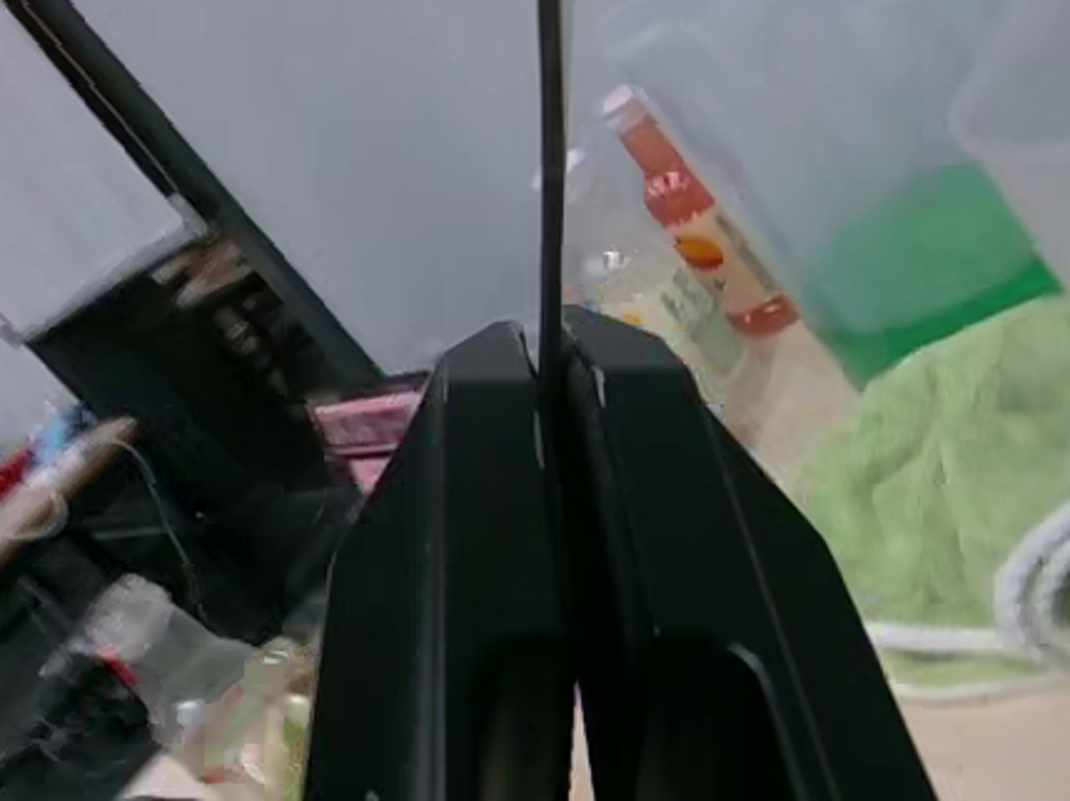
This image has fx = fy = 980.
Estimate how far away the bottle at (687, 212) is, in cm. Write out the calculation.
Real span ≈ 20.1 cm
Opposite edges: (606, 101), (774, 331)
Apparent span = √((774 - 606)² + (331 - 101)²) = 285 px
Depth = focal length × real span / apparent span = 980 × 20.1 / 285 = 69.1 cm
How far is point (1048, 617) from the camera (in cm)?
32.2
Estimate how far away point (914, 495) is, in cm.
42.6
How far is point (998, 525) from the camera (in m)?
0.366
